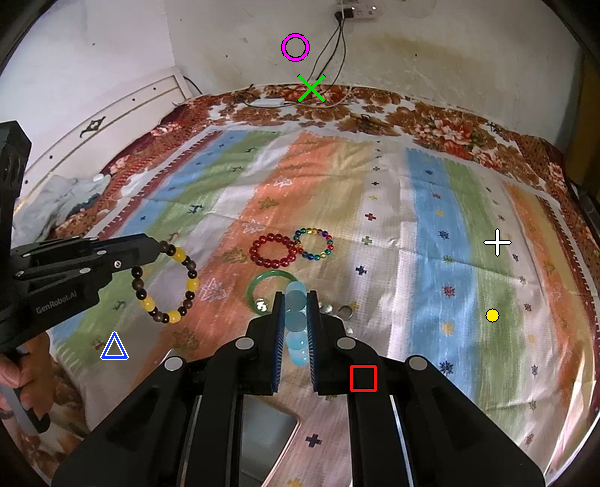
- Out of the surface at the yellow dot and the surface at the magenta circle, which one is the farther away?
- the surface at the magenta circle
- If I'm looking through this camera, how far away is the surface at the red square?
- 5.8 centimeters
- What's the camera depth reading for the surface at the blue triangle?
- 23.9 centimeters
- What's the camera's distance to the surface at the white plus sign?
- 34.0 centimeters
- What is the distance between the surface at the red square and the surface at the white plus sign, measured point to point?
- 47.8 centimeters
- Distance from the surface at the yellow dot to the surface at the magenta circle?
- 113.1 centimeters
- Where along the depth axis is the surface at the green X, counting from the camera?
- 84.8 centimeters
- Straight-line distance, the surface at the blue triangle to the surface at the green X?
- 109.4 centimeters
